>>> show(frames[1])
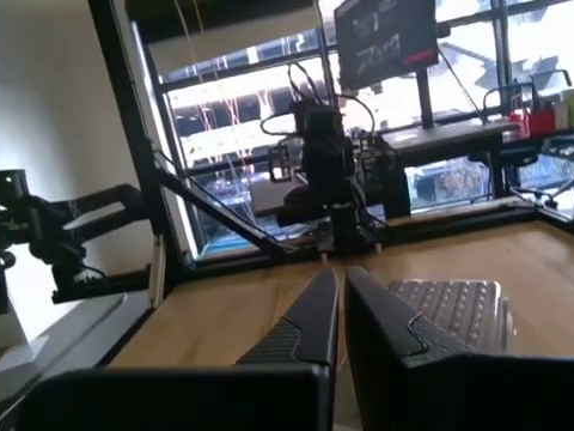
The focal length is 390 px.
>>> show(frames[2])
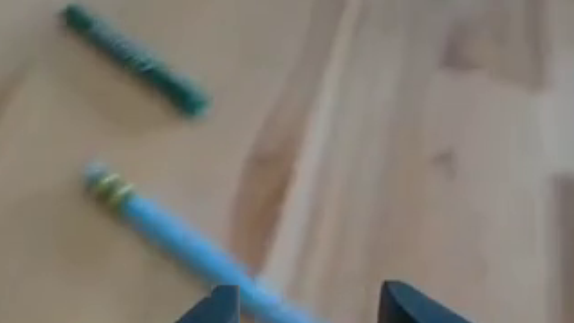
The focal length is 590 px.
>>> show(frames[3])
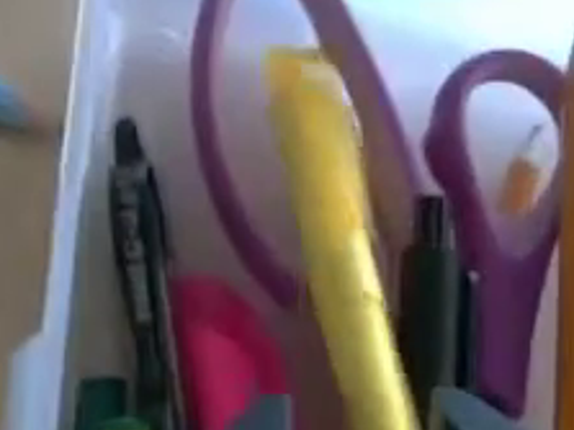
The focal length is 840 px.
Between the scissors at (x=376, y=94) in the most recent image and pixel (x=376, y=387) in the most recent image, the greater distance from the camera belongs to the scissors at (x=376, y=94) in the most recent image.
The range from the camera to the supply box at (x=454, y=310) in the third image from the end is 1.2 ft.
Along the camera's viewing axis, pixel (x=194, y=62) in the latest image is 0.5 ft out.
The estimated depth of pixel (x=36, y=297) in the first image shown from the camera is 9.6 ft.
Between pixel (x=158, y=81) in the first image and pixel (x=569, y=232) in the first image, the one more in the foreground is pixel (x=569, y=232) in the first image.
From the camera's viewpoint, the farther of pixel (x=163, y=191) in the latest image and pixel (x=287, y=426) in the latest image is pixel (x=163, y=191) in the latest image.
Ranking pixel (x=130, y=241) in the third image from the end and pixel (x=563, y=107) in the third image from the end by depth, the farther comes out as pixel (x=130, y=241) in the third image from the end.
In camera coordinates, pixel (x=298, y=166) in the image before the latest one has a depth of 0.7 ft.
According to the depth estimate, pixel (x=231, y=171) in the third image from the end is 11.9 ft from the camera.
